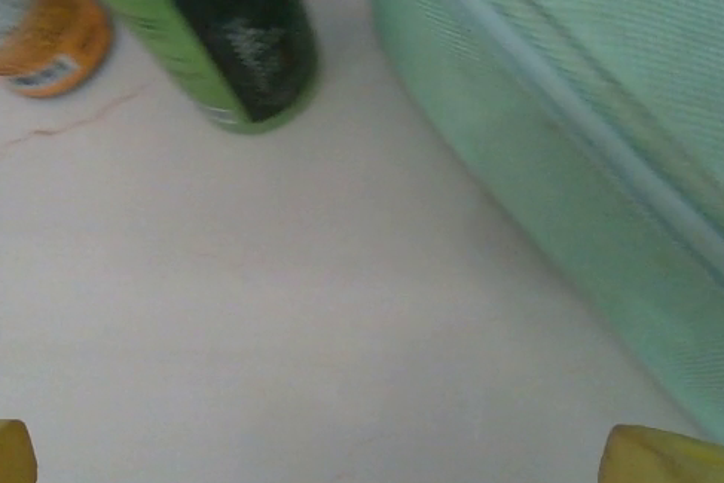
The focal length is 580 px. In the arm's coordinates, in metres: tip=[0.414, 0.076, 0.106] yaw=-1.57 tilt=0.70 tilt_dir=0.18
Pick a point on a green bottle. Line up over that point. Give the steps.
Green bottle: pixel (226, 12)
Spot straight below the gripper: (359, 417)
Offset right in the picture ≈ -0.025 m
Offset up in the picture ≈ 0.096 m
Picture right, in the arm's axes = (cos(yaw), sin(yaw)) = (cos(-1.57), sin(-1.57)) = (0.001, -1.000)
Picture up, in the arm's axes = (-sin(yaw), cos(yaw)) = (1.000, 0.001)
Move = offset right * picture right + offset up * picture up = -0.025 * (0.001, -1.000) + 0.096 * (1.000, 0.001) = (0.096, 0.025) m
Goal = tip + move = (0.414, 0.076) + (0.096, 0.025) = (0.510, 0.101) m
Length of the move = sqrt(0.096^2 + 0.025^2) = 0.099 m
Lined up to begin with (within 0.02 m)? 0.099 >= 0.02, so no
